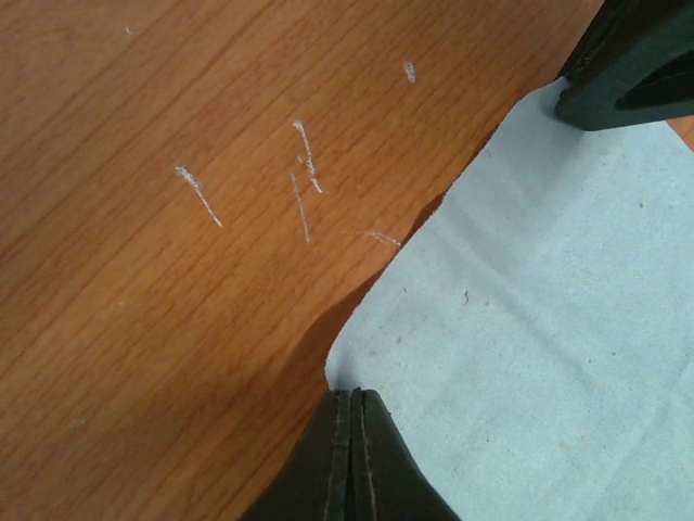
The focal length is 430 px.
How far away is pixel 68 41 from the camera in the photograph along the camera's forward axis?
0.107 metres

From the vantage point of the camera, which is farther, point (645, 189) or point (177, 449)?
point (645, 189)

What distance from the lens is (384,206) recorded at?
115mm

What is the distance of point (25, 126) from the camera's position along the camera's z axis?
10.4 centimetres

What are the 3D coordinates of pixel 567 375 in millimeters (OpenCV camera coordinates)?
(62, 31, 116)

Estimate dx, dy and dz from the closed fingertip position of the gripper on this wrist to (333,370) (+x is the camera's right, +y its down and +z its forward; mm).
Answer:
(-4, -8, 12)

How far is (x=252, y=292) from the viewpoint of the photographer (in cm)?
10.8

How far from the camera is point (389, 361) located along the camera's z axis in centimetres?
10.9

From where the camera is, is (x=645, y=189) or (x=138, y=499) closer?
(x=138, y=499)

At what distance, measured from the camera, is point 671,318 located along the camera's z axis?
0.123 meters

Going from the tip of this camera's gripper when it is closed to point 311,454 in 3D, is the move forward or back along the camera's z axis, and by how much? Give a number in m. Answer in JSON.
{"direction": "back", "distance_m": 0.029}

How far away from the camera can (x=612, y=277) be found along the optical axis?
0.122 m

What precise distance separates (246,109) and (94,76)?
1.53 inches

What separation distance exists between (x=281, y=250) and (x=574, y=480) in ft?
0.326

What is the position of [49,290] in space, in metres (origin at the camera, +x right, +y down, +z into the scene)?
(-0.071, 0.007, 0.102)

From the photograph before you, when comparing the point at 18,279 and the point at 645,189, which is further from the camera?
the point at 645,189

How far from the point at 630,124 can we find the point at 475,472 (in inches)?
3.96

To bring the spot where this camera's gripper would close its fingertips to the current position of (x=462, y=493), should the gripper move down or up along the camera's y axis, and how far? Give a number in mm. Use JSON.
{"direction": "down", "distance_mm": 25}

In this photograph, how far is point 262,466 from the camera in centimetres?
10.5

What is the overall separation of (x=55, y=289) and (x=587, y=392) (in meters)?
0.141

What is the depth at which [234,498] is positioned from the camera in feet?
0.340

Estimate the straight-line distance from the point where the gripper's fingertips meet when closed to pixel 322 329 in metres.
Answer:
0.024

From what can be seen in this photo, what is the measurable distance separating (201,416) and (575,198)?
0.118 meters

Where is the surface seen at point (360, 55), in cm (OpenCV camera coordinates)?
(0.5, -5.7, 11.7)

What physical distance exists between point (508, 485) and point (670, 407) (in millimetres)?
54
